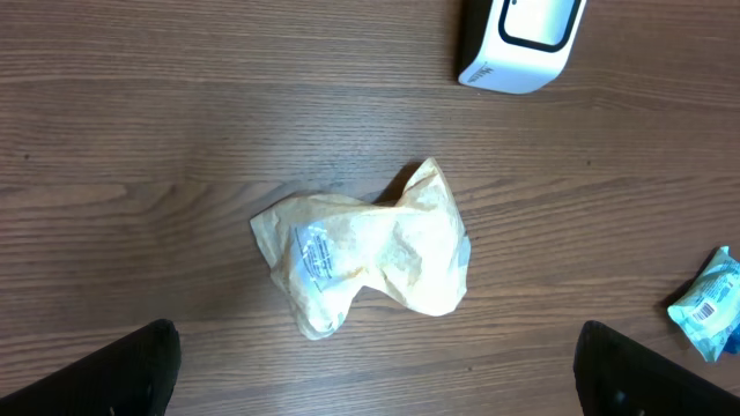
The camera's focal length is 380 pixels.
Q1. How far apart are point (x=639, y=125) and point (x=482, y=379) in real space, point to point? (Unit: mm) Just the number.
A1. 350

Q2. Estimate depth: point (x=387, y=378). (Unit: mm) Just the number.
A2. 386

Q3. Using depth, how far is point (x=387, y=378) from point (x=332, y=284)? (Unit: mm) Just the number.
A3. 134

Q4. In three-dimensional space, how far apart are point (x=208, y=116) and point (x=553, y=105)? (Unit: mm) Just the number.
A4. 356

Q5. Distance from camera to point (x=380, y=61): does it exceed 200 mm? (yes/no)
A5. yes

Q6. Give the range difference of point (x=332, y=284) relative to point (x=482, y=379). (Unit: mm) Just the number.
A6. -86

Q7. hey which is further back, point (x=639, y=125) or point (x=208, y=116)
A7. point (x=639, y=125)

